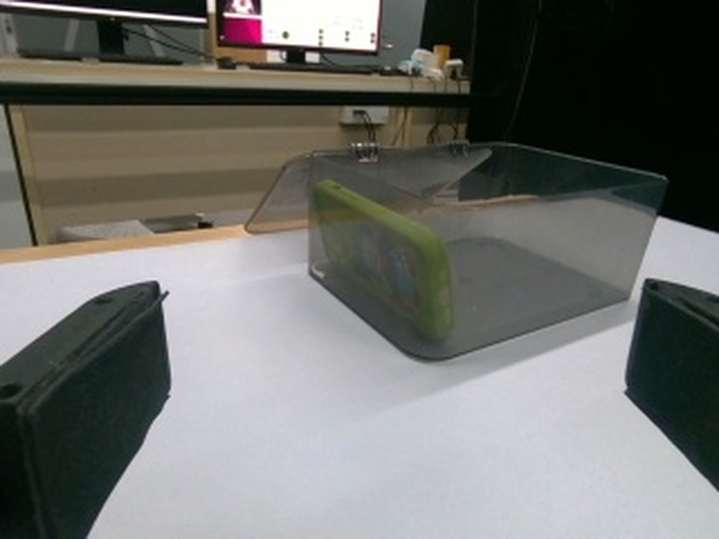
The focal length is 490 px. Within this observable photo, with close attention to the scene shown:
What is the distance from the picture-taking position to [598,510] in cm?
20.4

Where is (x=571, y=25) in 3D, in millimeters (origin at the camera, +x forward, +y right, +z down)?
(1444, 623, -718)

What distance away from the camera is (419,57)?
1991 millimetres

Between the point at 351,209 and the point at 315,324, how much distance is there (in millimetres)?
81

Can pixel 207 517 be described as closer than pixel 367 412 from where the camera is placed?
Yes

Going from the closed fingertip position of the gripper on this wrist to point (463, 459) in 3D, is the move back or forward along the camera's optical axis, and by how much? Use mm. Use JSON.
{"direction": "forward", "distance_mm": 112}

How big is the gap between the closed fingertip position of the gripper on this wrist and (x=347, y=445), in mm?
138

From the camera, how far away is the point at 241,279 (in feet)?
1.277

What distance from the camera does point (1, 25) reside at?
133.1 centimetres

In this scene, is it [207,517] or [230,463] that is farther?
[230,463]

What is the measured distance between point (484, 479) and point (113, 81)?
1.358 metres

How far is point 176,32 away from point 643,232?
1952 millimetres

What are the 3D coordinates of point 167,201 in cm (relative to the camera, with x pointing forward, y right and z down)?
(144.5, -57.8, -20.6)

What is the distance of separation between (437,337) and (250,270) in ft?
0.603

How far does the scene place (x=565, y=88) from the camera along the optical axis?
1.535 meters

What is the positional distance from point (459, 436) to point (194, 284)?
0.769 feet

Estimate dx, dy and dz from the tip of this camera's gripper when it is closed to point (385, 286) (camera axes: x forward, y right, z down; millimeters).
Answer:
(193, 10, 3)

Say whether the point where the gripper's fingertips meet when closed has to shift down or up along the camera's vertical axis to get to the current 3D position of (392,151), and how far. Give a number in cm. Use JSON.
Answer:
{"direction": "up", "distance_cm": 11.0}

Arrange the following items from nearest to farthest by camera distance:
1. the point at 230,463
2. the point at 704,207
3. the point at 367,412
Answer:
the point at 230,463, the point at 367,412, the point at 704,207

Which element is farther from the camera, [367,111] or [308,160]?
[367,111]

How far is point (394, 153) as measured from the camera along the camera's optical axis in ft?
1.396

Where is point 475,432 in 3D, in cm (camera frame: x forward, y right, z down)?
(24.4, 5.7, 8.1)

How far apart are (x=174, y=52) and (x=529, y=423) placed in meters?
2.020

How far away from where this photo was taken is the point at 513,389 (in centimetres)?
27.8

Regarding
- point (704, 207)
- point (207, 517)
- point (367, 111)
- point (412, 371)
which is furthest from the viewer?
point (367, 111)

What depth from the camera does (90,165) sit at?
1.299m

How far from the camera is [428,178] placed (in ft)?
1.500
